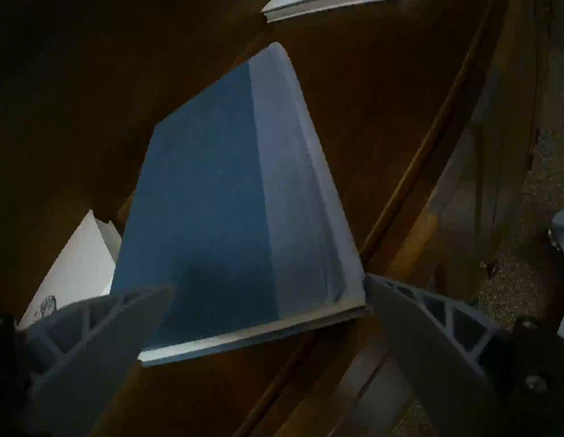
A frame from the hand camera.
From the viewpoint of this shot, is pixel <14, 83> under 5.3 inches away? Answer yes or no.
no

Give me the depth of pixel <175, 328>.
I'd estimate 5.1 inches.

depth of pixel <379, 417> relative to pixel <183, 388>, how much more
by 5.7 inches

In this photo, does pixel <170, 247> lie less than 4 inches from the point the shot was taken from? Answer yes or no.
no

Determine the distance from pixel <379, 417> to pixel <43, 99>.
Roughly 19.7 inches in a straight line.

Checking: how far is pixel <43, 99> from my camera right now?
Looks like 8.8 inches.

How far off is pixel <183, 388> from pixel <14, 83>?
Straight line: 12.1 inches.

Need depth of pixel <71, 8> from the camera.
Pixel <71, 8> sits about 8.2 inches away.

